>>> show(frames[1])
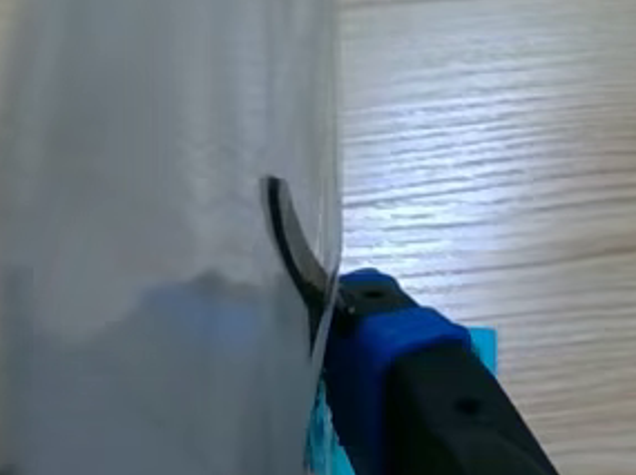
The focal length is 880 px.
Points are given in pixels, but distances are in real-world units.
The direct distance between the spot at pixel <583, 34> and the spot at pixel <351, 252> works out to 10.0 cm.
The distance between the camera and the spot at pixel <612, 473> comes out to 20.3 cm.
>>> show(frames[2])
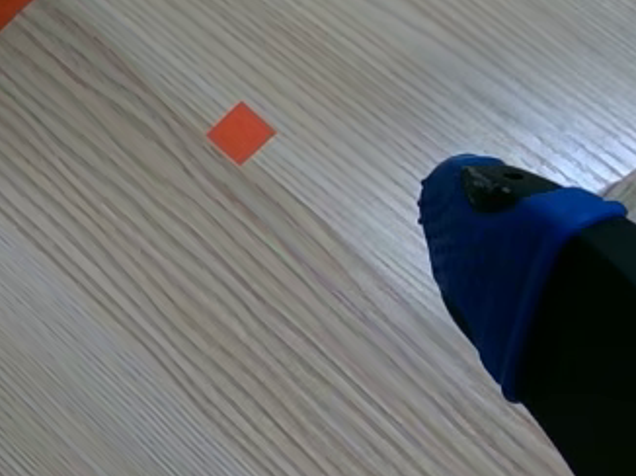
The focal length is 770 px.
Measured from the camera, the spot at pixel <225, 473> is 27.2 cm away.
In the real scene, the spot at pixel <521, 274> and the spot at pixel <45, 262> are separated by 22.2 cm, point to point.
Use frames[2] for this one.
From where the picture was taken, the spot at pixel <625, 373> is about 8.4 cm away.
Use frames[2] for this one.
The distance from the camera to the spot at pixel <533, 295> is 9.6 cm.
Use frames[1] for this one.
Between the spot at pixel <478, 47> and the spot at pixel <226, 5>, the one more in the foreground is the spot at pixel <226, 5>.
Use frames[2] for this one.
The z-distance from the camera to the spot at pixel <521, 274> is 9.8 cm.
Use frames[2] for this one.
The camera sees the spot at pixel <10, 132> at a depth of 28.9 cm.
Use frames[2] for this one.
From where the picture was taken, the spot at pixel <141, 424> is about 27.2 cm away.
